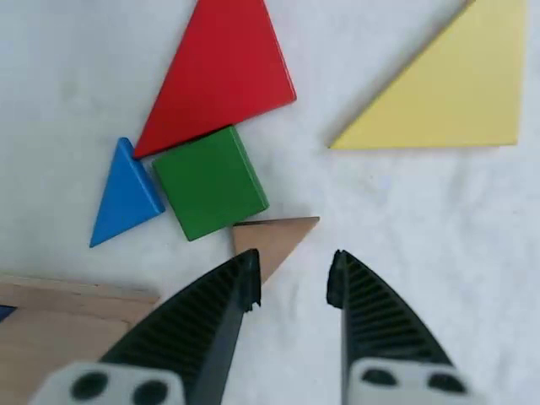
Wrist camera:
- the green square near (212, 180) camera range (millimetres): 153
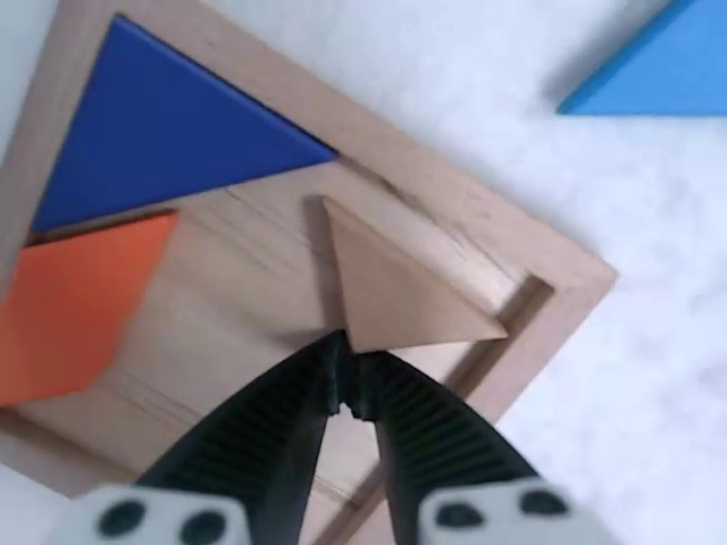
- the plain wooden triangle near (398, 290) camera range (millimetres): 116
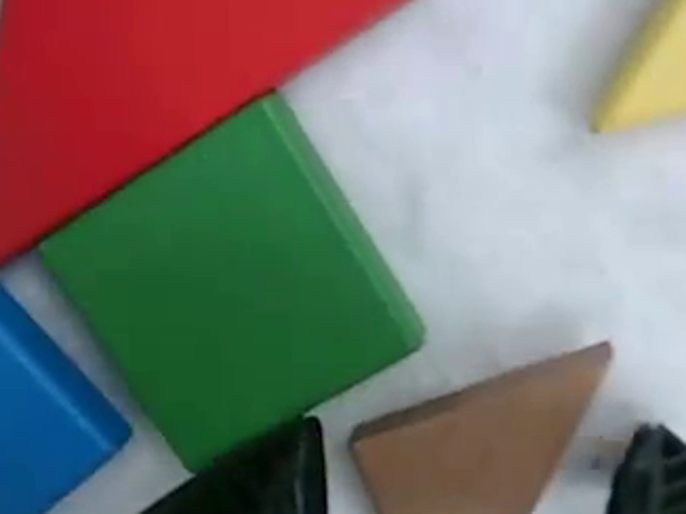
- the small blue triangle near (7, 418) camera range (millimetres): 130
